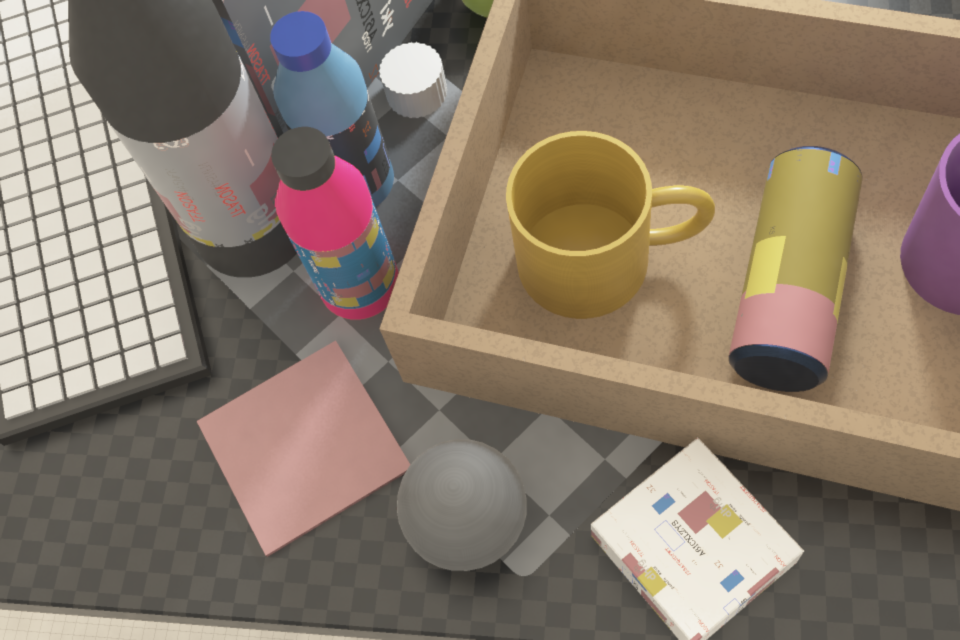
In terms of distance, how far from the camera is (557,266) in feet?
2.016

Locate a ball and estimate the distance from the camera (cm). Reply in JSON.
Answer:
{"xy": [461, 505], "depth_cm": 56.4}

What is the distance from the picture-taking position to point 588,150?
643 mm

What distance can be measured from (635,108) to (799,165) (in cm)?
12.9

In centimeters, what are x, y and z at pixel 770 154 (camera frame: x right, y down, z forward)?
(18.0, -10.2, 70.3)

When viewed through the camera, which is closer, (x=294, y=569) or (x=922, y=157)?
(x=294, y=569)

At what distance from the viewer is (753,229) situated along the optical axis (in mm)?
682

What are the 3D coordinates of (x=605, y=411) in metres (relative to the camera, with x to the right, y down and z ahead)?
(0.068, 0.050, 0.617)

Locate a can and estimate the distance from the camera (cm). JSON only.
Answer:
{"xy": [796, 270], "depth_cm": 61.0}

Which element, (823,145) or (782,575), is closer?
(782,575)

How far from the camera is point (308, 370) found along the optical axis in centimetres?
67.4

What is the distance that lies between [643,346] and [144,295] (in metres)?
0.304

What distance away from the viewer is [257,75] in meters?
0.642

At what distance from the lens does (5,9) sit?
31.66 inches

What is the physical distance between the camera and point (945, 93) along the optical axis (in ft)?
2.241

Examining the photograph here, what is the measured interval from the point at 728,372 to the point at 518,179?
0.162 metres

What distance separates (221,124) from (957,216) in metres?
0.377

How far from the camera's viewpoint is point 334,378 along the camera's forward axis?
2.199 ft

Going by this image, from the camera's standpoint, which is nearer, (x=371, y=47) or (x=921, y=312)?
(x=921, y=312)
